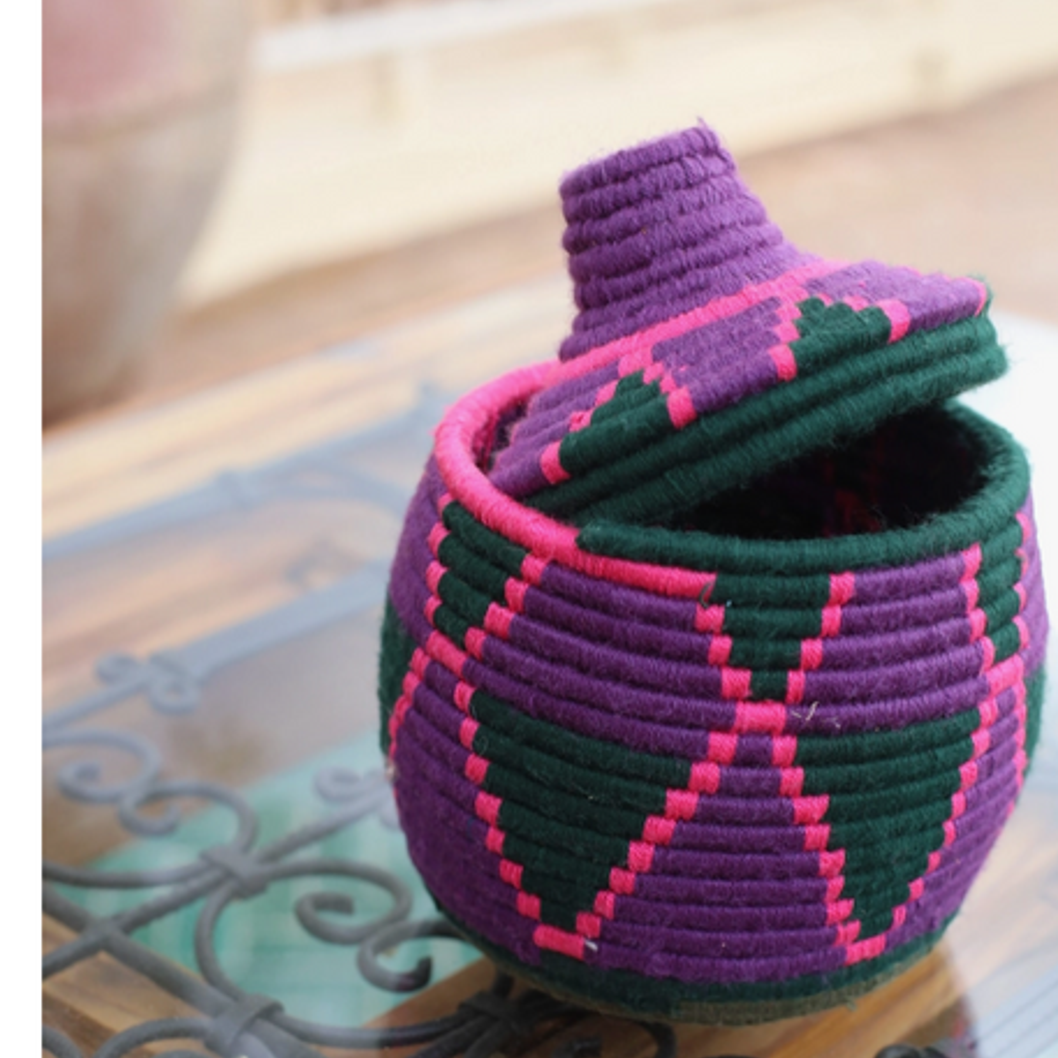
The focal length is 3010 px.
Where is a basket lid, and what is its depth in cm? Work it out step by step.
Location: (718, 343)
Edge pixels: (510, 431), (987, 297)
Apparent size = √((987 − 510)² + (431 − 297)²) = 495 px
True size ≈ 12.3 cm
Distance = focal length × true size / apparent size = 3010 × 12.3 / 495 = 74.8 cm
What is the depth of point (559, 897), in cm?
77.2
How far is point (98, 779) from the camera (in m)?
0.983
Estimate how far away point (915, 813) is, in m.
0.765
